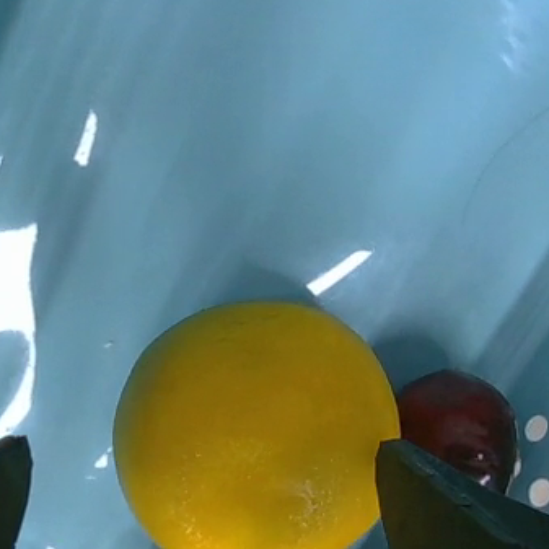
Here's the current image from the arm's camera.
**After rotating the image a quarter turn to the left, would the maroon fruit at x=456, y=417 sit below or above the orange-yellow fruit at x=254, y=417?**
Above

**If a box is put right beside the orange-yellow fruit at x=254, y=417 on its right-hand side in the picture, is it horizontally closer to the maroon fruit at x=456, y=417 than the orange-yellow fruit at x=254, y=417 is?**
Yes

